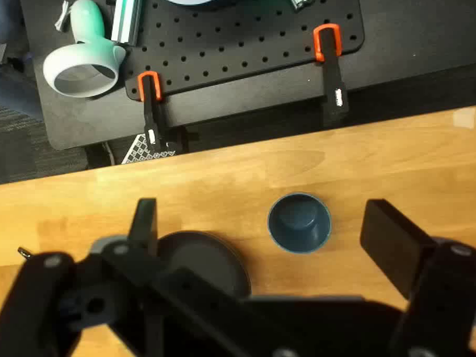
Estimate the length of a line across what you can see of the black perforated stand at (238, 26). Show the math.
Real size ~ 28.0 cm
Edge pixels: (137, 44), (359, 5)
Apparent size = sqrt((359 - 137)**2 + (44 - 5)**2) = 225 px
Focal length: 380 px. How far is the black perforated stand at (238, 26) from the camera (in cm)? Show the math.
Distance = focal length * real size / apparent size = 380 * 28.0 / 225 = 47.3 cm
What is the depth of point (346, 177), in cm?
53.4
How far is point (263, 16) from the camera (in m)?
0.478
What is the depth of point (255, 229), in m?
0.576
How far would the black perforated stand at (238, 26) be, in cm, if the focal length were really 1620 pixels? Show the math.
Distance = focal length * real size / apparent size = 1620 * 28.0 / 225 = 201.6 cm
